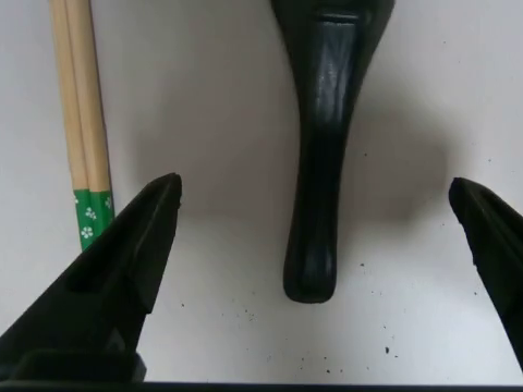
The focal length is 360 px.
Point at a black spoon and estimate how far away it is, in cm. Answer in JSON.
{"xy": [320, 110], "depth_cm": 12.7}
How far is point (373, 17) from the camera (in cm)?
12.1
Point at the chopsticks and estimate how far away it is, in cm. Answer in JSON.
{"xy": [81, 110], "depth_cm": 13.7}
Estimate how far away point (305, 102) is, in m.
0.13
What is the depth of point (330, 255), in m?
0.14
